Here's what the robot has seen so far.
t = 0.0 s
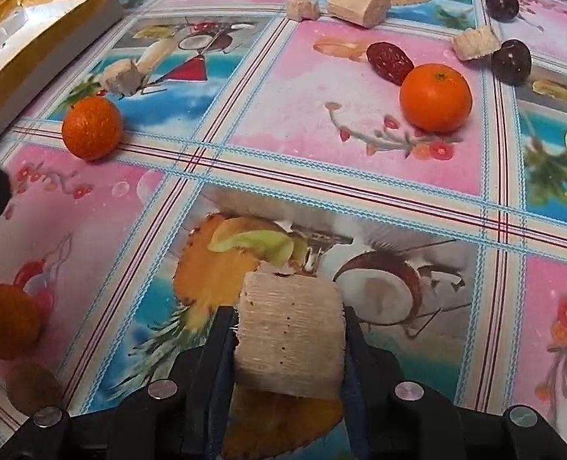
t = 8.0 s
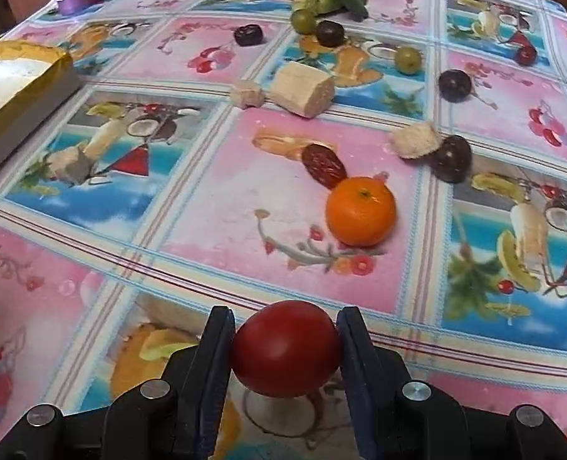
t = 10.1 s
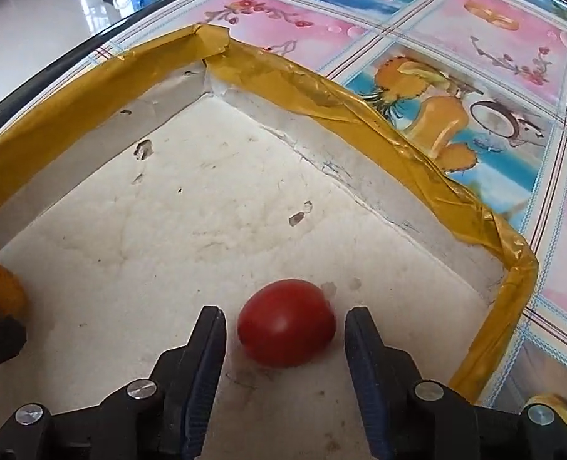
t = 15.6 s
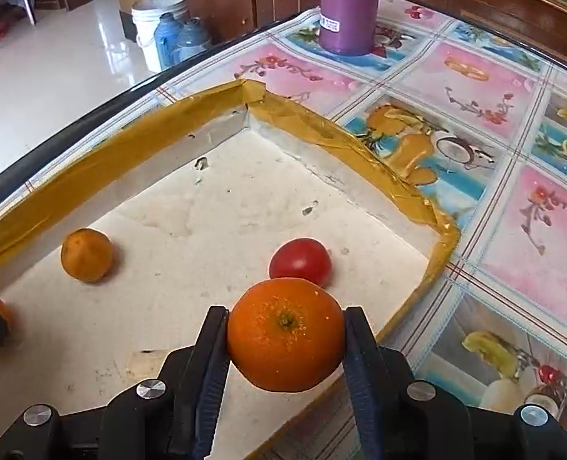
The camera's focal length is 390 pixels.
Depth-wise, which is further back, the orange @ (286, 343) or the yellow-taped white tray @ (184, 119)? yellow-taped white tray
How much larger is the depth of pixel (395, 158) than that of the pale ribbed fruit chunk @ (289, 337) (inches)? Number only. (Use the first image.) 2.8
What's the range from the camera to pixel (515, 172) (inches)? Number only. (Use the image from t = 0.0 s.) 6.3
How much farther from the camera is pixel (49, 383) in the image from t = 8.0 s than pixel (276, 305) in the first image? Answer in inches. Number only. 1.8
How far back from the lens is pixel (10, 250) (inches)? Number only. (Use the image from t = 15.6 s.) 7.9
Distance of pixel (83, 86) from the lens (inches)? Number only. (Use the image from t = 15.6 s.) 71.6
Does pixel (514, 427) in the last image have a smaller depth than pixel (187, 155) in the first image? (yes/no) Yes
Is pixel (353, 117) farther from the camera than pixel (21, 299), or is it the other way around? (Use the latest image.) pixel (353, 117)
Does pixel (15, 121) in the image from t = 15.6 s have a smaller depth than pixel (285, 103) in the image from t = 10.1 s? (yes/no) No
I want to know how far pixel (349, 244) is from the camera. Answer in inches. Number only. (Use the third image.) 6.1
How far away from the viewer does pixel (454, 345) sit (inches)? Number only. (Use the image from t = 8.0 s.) 6.3
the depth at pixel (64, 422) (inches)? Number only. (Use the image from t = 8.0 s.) 2.7
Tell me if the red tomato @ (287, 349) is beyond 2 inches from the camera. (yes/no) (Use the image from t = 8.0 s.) Yes
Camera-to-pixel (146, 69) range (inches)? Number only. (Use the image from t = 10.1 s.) 6.4
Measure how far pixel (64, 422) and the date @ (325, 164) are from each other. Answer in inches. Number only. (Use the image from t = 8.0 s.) 7.0
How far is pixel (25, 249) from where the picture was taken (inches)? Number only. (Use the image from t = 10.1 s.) 6.2
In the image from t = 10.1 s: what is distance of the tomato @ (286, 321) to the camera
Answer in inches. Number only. 4.6
